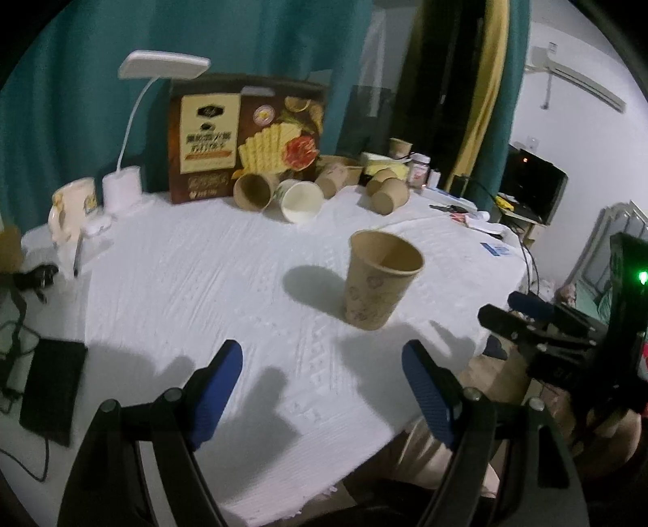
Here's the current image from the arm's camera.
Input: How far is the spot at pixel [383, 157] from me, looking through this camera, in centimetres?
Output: 63.0
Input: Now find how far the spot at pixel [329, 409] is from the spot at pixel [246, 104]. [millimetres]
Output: 493
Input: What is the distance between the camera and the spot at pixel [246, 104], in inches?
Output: 14.6
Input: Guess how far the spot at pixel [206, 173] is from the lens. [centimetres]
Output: 41.8
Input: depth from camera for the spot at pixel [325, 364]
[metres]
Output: 0.214
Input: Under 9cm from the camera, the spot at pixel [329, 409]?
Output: no
